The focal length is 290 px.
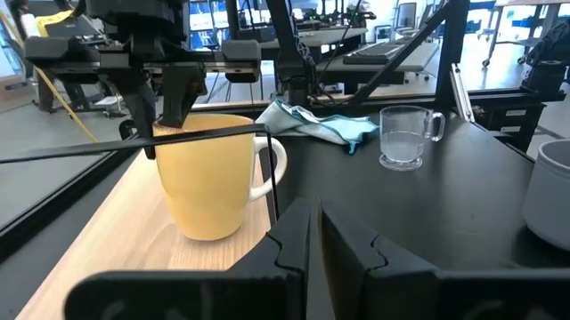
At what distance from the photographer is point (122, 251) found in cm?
29.4

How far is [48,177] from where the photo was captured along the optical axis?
89.76 inches

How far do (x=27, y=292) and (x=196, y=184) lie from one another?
0.23 metres

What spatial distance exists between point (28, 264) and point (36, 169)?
280.0 centimetres

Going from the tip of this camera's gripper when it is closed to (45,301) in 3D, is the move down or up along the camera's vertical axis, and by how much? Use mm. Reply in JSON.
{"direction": "down", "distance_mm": 98}

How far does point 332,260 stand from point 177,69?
0.21 m

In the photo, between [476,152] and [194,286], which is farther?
[476,152]

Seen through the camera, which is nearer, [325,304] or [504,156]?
[325,304]

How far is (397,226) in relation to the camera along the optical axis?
33.9 centimetres

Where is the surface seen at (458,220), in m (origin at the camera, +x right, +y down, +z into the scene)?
(0.203, 0.068, 0.340)

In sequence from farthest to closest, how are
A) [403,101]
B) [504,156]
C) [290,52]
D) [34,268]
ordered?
[403,101] → [290,52] → [504,156] → [34,268]

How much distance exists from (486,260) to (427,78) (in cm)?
65.7

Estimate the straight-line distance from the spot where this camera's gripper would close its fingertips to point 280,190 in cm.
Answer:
32.0

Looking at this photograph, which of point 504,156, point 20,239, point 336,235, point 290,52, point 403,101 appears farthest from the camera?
point 403,101

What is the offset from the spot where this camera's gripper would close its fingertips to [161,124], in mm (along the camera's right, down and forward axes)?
(-119, -52, 139)

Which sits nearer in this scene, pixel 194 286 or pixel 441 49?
pixel 194 286

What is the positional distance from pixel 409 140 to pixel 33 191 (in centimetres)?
265.6

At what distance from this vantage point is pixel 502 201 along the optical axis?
1.190 feet

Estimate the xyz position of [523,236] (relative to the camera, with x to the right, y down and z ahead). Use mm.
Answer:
(255, 79, 308)

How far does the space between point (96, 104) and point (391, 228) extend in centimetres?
409.3

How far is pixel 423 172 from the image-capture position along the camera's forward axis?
442 millimetres

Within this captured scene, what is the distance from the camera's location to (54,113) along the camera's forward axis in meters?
3.90

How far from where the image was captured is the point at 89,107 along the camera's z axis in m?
3.54

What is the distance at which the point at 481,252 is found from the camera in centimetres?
29.3

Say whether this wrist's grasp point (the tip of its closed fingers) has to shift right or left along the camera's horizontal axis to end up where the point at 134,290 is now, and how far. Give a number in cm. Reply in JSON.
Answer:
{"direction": "left", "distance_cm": 2.9}

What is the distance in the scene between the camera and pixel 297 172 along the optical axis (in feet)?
1.55

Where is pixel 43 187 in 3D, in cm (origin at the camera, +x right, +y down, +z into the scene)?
(-183.6, 18.2, 214.5)
